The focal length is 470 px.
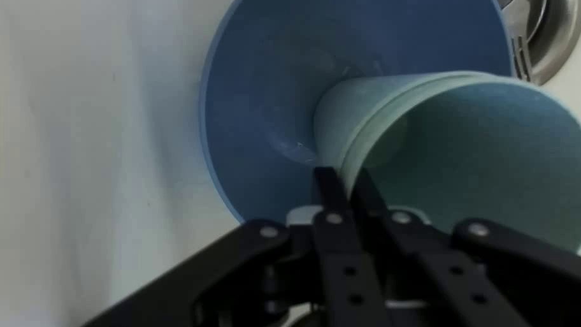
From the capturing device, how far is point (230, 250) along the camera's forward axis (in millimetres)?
111

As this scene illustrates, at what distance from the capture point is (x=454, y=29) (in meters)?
0.264

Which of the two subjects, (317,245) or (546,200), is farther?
(546,200)

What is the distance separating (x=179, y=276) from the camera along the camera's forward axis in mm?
101

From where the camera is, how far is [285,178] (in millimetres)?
287

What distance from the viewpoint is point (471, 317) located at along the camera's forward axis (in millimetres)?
87

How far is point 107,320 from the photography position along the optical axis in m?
0.088

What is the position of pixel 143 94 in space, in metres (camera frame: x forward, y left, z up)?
(0.229, 0.074, 0.035)

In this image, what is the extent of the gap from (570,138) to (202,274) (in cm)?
15.0

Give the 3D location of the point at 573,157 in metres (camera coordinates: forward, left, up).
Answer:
(0.182, -0.105, 0.002)

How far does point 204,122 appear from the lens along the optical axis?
0.680 feet

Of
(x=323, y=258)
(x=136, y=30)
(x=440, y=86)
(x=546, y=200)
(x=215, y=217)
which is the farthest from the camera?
(x=215, y=217)

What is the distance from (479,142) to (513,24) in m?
0.173

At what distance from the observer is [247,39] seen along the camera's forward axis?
0.257 m

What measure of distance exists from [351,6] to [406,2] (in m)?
0.031

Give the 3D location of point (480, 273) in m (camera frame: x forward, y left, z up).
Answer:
(0.101, -0.039, -0.023)

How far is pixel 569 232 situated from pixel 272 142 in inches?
6.34

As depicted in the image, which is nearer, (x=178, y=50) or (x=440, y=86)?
(x=440, y=86)

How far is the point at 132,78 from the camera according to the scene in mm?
222

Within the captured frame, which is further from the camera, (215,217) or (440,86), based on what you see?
(215,217)

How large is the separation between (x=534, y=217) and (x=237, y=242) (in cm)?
13.6

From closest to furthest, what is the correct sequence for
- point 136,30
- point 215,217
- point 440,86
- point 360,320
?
point 360,320, point 440,86, point 136,30, point 215,217

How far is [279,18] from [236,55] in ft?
0.120
